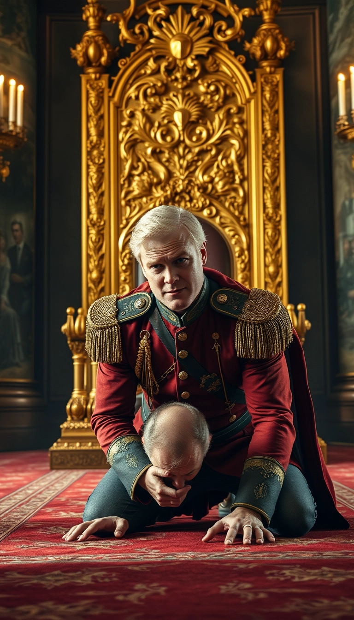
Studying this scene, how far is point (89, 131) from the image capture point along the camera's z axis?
262 inches

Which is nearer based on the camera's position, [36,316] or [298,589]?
[298,589]

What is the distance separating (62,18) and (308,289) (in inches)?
147

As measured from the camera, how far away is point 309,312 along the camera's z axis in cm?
672

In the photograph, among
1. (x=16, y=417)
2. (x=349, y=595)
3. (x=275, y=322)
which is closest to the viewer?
(x=349, y=595)

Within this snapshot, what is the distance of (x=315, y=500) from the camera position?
2.38 m

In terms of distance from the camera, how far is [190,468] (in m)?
2.04

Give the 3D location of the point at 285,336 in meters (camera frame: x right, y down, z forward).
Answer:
(0.36, 0.09, 2.26)

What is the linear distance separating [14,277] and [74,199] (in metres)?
0.99

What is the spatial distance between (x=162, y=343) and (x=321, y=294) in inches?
181

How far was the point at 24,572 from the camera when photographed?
1.70 meters

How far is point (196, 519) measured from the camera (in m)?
2.54

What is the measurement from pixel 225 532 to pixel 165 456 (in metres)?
0.46

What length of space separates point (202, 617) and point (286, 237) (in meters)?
5.56

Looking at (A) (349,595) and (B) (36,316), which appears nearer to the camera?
(A) (349,595)

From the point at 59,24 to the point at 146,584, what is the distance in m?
6.60

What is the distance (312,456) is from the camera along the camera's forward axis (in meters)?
2.40

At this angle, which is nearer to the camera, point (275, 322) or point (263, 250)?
point (275, 322)

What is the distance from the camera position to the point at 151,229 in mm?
2213

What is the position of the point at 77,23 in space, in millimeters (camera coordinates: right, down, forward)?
(-1028, -2945, 6980)

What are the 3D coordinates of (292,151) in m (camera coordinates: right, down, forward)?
(1.16, -1.59, 6.82)

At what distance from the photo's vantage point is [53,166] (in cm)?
685

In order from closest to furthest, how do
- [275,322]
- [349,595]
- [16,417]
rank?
[349,595] < [275,322] < [16,417]
